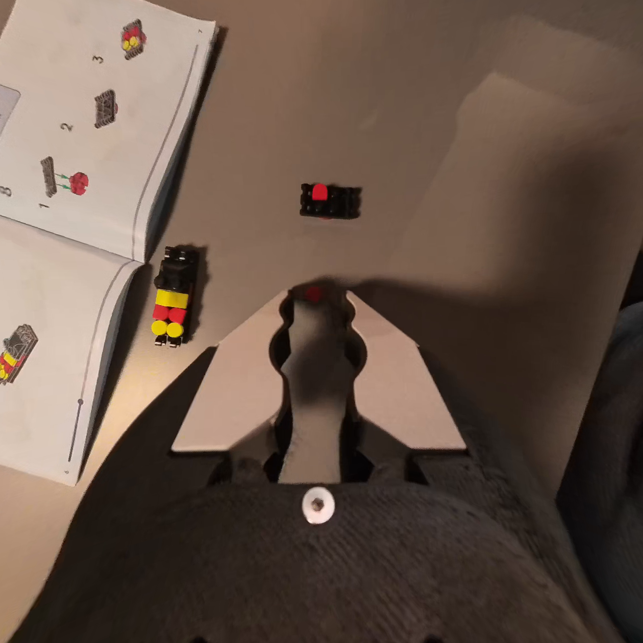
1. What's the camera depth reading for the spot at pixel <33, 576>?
154 mm.
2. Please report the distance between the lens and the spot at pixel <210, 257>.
The depth is 153 mm.
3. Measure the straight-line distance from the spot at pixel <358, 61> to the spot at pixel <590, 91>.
~136 mm
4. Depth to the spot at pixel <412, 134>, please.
Depth: 155 mm.
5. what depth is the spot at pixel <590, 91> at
It's about 156 mm away.
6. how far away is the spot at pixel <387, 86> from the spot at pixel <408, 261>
It comes to 100 mm.
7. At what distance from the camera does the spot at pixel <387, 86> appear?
153 mm, roughly.
